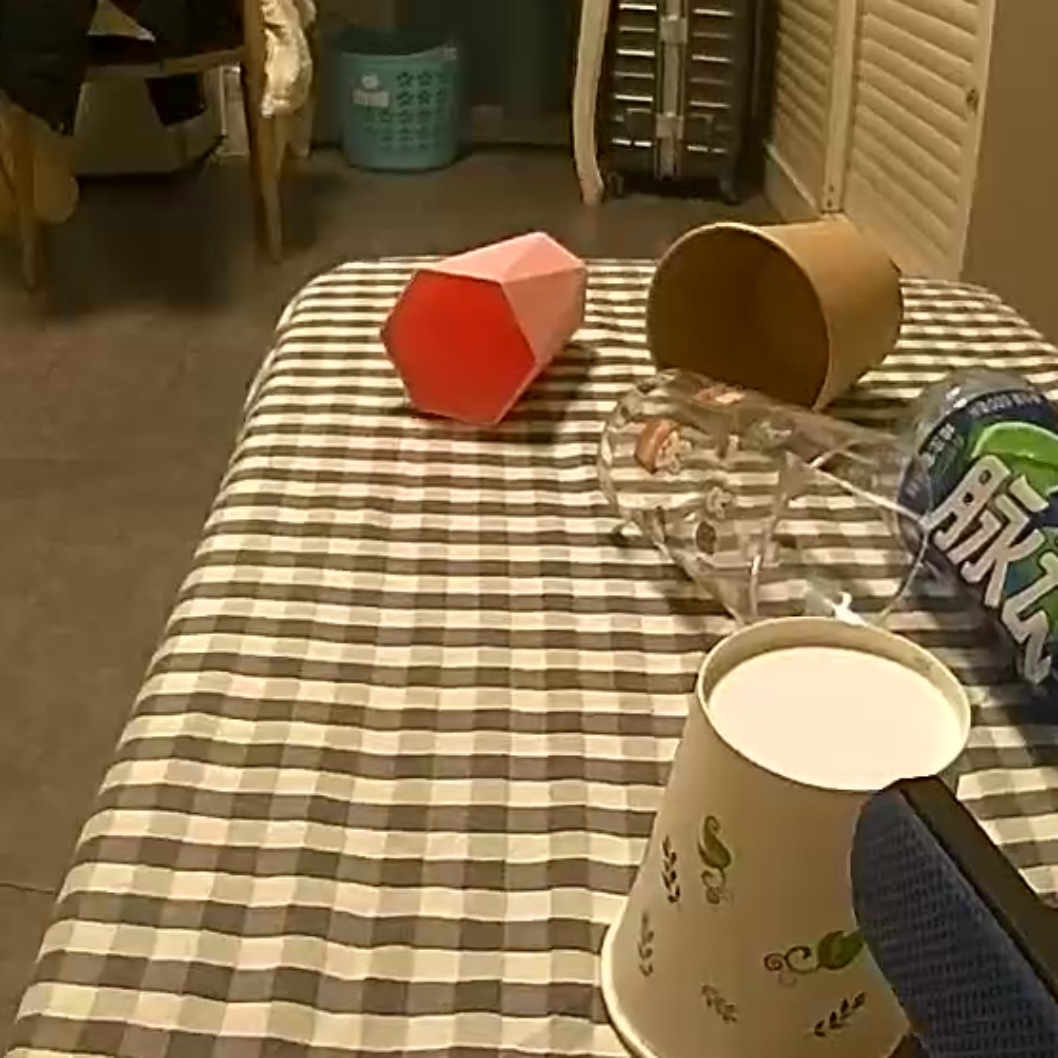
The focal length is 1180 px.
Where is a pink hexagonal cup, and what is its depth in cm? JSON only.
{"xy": [480, 326], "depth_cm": 45.8}
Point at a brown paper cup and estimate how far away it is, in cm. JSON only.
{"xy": [765, 309], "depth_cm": 46.5}
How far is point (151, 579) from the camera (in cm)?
126.6
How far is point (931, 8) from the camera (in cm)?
146.9
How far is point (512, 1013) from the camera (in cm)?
22.9
